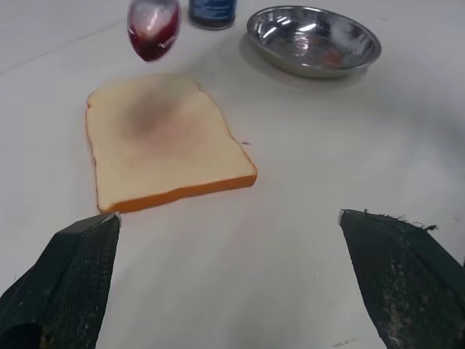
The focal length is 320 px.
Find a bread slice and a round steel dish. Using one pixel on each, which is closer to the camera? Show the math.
Bread slice: at (162, 141), depth ≈ 22.7 cm
Round steel dish: at (315, 41), depth ≈ 36.2 cm
Comparison: 22.7 < 36.2
Answer: bread slice
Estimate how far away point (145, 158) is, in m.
0.216
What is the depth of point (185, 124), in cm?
24.1
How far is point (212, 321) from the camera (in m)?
0.164
